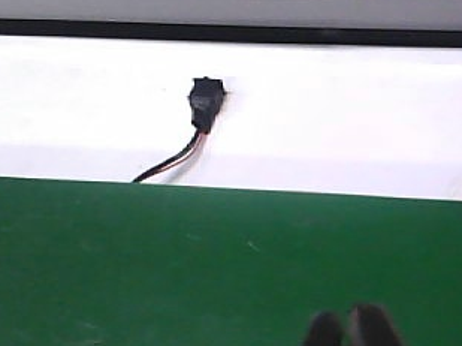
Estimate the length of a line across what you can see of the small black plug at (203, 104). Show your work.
Real size ≈ 3.6 cm
Opposite edges: (195, 127), (213, 79)
Size in the image = √((213 - 195)² + (127 - 79)²) = 51 px
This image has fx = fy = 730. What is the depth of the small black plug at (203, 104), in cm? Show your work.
Distance = focal length · real size / size in the image = 730 · 3.6 / 51 = 51.5 cm
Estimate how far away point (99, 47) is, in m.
0.56
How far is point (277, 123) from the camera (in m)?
0.50
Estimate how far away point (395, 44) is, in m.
0.53
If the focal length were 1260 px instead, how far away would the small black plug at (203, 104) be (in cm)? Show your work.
Distance = focal length · real size / size in the image = 1260 · 3.6 / 51 = 88.9 cm
